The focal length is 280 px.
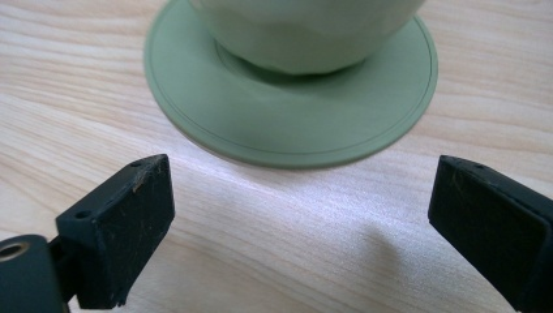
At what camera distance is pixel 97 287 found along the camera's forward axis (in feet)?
0.194

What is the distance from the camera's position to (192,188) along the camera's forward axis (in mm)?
119

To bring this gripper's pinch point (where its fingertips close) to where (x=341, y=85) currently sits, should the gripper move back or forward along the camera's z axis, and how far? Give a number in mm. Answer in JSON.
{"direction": "forward", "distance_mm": 30}

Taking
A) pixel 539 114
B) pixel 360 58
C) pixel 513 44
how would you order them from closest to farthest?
pixel 360 58 < pixel 539 114 < pixel 513 44

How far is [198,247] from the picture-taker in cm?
10.8

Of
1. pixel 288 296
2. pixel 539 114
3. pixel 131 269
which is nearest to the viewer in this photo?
pixel 131 269

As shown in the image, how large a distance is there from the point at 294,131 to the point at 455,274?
0.085 m

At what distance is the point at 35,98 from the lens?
5.52 inches

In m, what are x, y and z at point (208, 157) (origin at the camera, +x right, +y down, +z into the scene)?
(-0.030, 0.000, 0.127)

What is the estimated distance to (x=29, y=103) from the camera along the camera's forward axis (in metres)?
0.139

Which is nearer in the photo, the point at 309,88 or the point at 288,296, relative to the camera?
the point at 288,296

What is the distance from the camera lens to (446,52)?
0.163 metres

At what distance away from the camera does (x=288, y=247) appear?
10.9 cm

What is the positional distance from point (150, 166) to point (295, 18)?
62mm

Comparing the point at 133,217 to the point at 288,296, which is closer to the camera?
the point at 133,217

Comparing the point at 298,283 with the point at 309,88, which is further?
the point at 309,88

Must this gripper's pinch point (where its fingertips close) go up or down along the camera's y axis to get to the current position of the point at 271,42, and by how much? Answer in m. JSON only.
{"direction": "up", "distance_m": 0.048}

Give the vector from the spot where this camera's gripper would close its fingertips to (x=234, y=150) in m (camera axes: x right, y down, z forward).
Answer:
(-0.027, -0.009, 0.012)

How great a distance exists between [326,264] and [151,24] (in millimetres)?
158

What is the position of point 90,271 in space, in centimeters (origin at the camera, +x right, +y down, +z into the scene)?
(-3.8, 2.4, 5.8)

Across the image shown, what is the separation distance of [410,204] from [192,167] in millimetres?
94

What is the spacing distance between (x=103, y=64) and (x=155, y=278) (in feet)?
0.386

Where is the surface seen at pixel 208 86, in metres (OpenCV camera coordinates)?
(-0.034, -0.035, 0.141)

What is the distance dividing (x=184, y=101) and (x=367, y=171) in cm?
9.1

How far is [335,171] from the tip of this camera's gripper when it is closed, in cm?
2.1

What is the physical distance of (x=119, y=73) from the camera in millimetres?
149

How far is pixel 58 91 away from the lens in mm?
143
